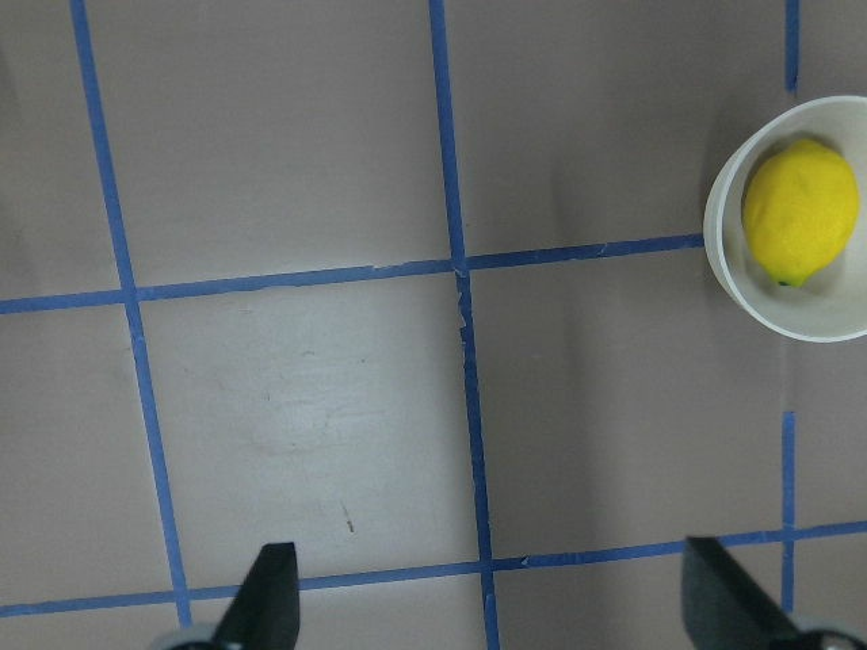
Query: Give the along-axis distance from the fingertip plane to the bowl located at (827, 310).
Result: About 11.0 in along the axis.
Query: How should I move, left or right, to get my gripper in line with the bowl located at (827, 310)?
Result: right
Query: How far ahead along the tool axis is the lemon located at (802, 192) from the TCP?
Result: Around 10.0 in forward.
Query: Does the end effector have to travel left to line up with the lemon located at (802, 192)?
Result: no
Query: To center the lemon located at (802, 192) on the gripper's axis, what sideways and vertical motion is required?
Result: Shift 8.6 in right and 4.5 in up.
